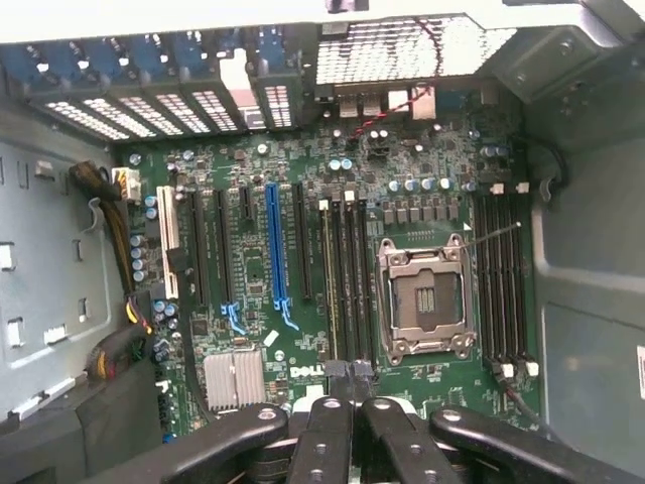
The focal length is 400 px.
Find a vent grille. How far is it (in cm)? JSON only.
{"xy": [379, 50], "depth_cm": 23.3}
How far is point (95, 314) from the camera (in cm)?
27.0
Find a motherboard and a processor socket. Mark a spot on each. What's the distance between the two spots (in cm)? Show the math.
Motherboard: pixel (328, 236), depth ≈ 29.5 cm
Processor socket: pixel (424, 282), depth ≈ 31.9 cm
Offset across the image ≈ 8.6 cm
Depth offset = 31.9 - 29.5 = 2.4 cm
Straight-line distance = √(offset across the image² + depth offset²) = √(8.6² + 2.4²) = 8.9 cm
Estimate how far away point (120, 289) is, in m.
0.31
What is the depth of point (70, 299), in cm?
24.3
